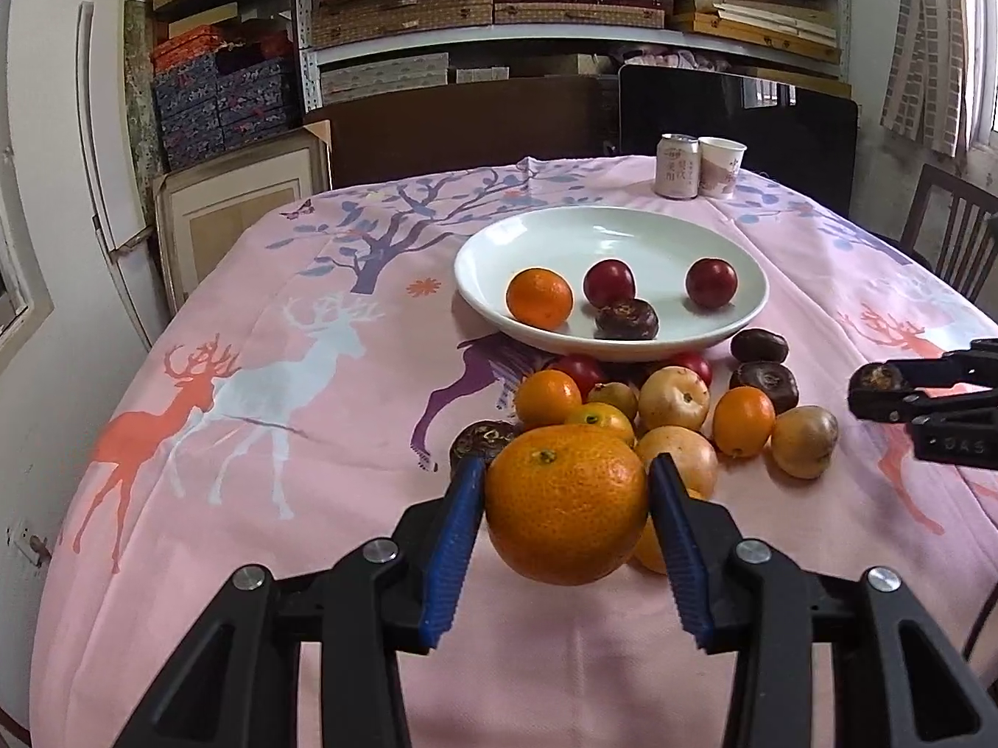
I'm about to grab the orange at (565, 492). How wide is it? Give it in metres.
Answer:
About 0.040 m, judging by the image.
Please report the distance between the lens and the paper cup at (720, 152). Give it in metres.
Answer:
I'd estimate 0.577 m.
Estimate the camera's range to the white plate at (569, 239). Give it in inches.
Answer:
Estimated at 17.6 in.
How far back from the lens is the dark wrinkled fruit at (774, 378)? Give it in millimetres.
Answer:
Estimated at 262 mm.
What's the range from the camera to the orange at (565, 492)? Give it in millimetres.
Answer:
About 103 mm.
